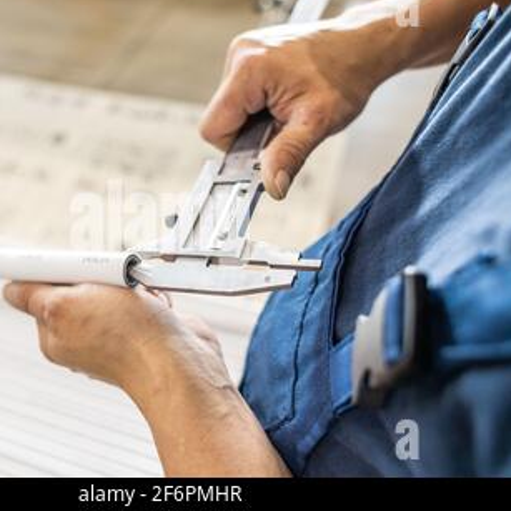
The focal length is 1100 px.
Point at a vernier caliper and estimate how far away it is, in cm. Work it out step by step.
Pixel: (222, 230)
Opposite edges: (192, 292), (272, 120)
Size in the image = √((272 - 192)² + (292 - 120)²) = 190 px
Real size ≈ 13.5 cm
Depth = focal length · real size / size in the image = 1100 · 13.5 / 190 = 78.2 cm
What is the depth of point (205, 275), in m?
0.76
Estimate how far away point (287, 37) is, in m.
0.90
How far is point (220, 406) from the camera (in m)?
0.77
